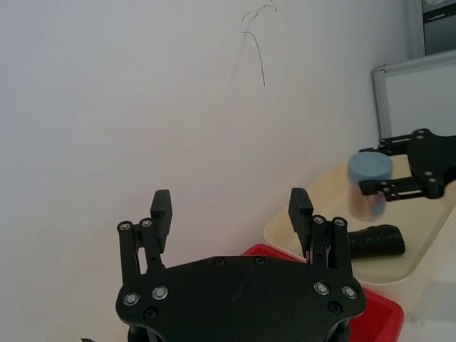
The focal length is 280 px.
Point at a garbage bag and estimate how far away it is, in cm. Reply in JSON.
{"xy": [374, 240], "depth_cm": 45.3}
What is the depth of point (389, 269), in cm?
43.3
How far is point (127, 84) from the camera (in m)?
0.409
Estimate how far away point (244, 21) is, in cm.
51.9
